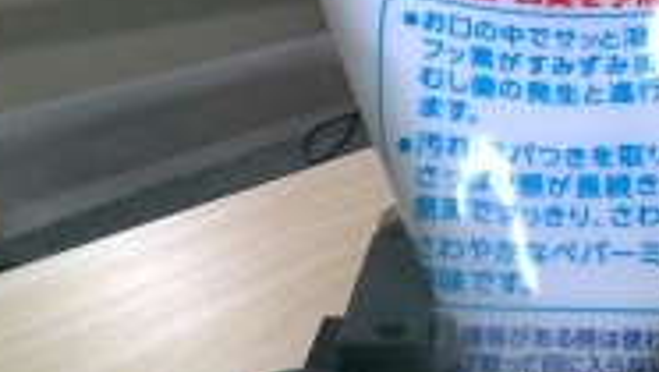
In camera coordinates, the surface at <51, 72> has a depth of 4.8 feet.
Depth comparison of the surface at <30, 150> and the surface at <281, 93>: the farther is the surface at <281, 93>.
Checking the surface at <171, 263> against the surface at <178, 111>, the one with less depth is the surface at <171, 263>.
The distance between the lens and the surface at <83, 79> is 4.9 feet.
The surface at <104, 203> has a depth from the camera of 5.4 feet.
